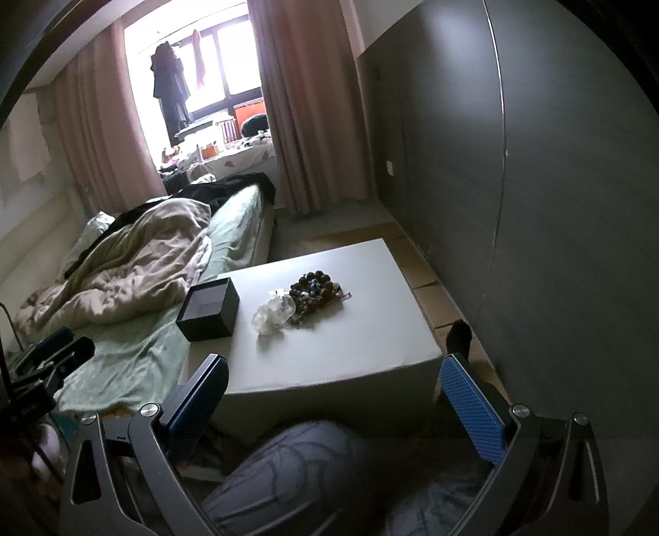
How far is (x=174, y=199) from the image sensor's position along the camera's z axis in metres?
0.827

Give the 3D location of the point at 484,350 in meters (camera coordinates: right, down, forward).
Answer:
(0.535, 0.236, 0.761)

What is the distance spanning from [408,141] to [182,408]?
1.283m

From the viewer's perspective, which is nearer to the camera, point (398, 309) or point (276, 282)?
point (398, 309)

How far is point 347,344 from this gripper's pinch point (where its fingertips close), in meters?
0.261

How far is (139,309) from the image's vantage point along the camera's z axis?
1.681 ft

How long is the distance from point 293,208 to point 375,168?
2.269ft

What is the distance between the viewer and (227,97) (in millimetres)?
2018

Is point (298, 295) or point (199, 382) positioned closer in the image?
point (199, 382)

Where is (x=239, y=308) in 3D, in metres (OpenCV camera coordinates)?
(-0.193, 0.051, 0.501)

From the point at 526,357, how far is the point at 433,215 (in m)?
0.707

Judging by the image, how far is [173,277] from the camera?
0.592 m

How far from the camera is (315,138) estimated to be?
1.556m

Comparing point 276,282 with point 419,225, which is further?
point 419,225

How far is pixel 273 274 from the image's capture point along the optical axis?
0.579m

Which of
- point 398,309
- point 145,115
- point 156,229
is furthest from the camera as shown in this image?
point 145,115

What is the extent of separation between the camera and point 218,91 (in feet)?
6.439

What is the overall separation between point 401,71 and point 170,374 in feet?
4.423

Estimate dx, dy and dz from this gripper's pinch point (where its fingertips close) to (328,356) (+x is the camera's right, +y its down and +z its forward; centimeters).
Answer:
(-0.8, 7.2, 24.3)

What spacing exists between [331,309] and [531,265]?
49.5 centimetres

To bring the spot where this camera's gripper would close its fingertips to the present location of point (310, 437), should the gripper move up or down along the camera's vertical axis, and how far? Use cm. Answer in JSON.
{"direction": "down", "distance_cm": 15.0}

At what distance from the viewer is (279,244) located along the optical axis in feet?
5.406

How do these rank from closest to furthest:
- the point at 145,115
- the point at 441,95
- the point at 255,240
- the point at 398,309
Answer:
the point at 398,309 < the point at 441,95 < the point at 255,240 < the point at 145,115

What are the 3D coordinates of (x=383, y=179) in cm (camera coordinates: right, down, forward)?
(35.0, -72.6, 163.7)

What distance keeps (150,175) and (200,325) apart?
1.876 metres

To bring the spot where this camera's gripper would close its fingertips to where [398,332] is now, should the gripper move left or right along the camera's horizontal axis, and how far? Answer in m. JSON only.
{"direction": "right", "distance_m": 0.100}

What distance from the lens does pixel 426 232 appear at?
1145mm
